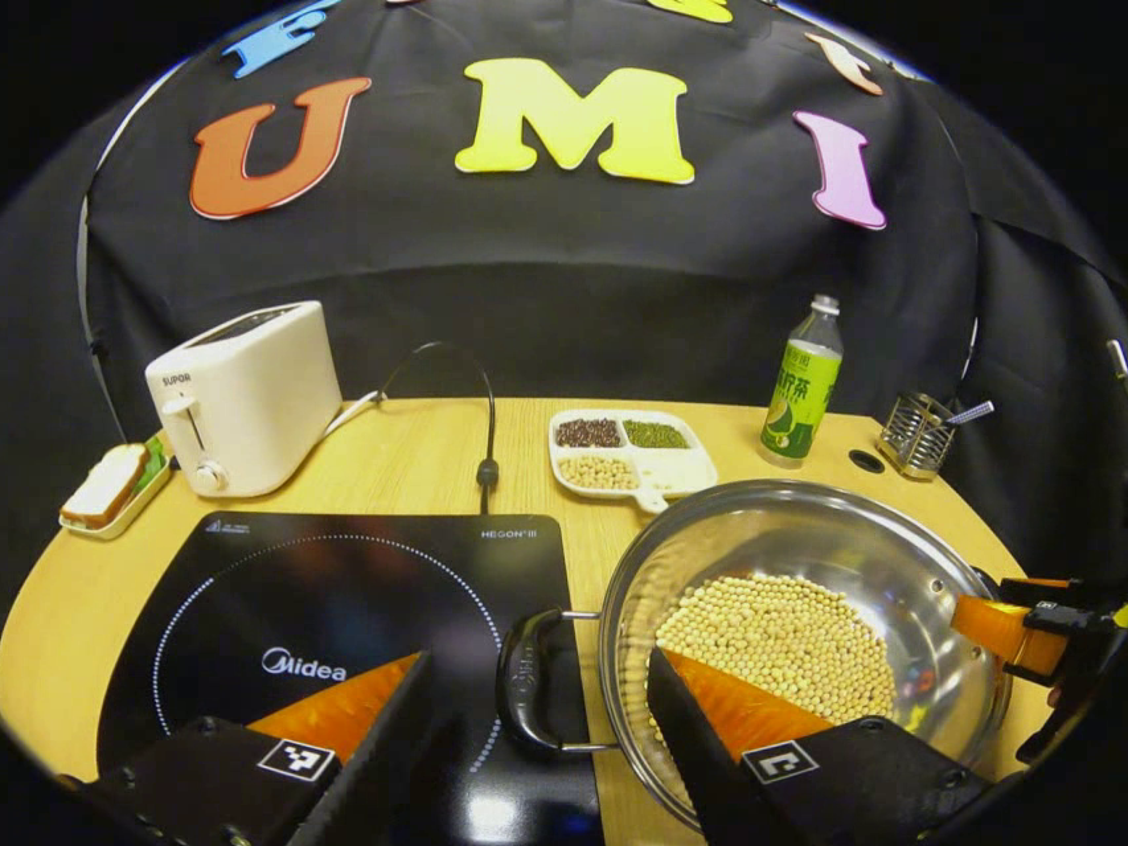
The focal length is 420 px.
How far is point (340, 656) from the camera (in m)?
0.171
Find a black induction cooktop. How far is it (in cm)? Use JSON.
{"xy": [335, 594], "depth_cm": 20.5}
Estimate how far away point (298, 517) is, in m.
0.256
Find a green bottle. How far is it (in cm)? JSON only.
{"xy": [803, 382], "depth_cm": 35.2}
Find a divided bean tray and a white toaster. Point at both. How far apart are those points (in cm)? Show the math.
Divided bean tray: pixel (630, 450), depth: about 39.0 cm
White toaster: pixel (242, 397), depth: about 28.0 cm
Difference in the image plane: about 33.7 cm
Depth difference = 39.0 - 28.0 = 11.0 cm
Total distance = sqrt(difference in the image plane^2 + depth difference^2) = sqrt(33.7^2 + 11.0^2) = 35.4 cm
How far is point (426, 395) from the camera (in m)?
0.595
